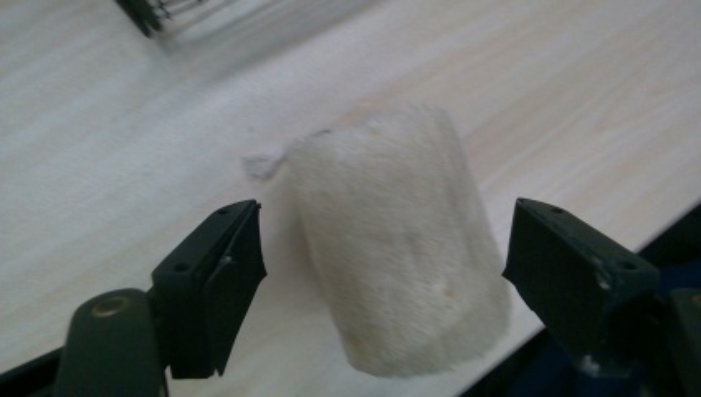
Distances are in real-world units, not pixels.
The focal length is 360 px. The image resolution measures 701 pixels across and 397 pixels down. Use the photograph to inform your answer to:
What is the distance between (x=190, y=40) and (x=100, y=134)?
0.165 ft

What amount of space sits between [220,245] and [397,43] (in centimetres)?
12.4

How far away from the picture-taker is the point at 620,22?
0.185 metres

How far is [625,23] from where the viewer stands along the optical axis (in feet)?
0.608

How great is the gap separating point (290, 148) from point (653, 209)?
204 mm

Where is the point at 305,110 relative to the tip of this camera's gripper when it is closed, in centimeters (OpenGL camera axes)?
(-2.9, 4.5, -3.9)

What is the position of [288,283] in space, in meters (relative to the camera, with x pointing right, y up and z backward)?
(-0.027, -0.037, -0.158)

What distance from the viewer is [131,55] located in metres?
0.136

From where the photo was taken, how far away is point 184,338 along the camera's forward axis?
66 mm

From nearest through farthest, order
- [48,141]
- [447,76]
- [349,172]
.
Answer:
[349,172] < [48,141] < [447,76]

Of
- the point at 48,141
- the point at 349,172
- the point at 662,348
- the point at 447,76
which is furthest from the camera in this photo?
the point at 447,76

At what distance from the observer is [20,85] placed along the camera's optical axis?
129mm

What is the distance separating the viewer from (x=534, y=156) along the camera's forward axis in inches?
7.09

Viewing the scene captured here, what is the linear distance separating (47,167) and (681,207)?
312 millimetres

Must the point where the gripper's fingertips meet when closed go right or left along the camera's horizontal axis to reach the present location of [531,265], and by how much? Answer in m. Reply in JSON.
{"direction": "right", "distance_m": 0.034}

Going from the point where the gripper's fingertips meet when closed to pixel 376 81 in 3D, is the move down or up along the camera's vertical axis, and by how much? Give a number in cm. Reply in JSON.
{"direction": "up", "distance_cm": 5.9}

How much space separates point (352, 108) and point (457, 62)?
0.055m

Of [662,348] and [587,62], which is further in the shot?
[587,62]

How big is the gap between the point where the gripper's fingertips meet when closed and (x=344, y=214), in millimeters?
15

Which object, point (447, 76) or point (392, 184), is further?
point (447, 76)

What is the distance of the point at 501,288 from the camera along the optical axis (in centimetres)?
10.1

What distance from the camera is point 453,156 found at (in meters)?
0.110

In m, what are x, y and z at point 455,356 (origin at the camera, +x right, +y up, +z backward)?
(0.031, -0.046, -0.104)

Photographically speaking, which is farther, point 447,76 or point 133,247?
point 447,76

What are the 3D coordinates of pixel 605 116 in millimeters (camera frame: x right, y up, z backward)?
(135, 43, -188)

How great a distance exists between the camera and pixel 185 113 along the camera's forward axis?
5.59 inches

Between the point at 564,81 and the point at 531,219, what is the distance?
131mm
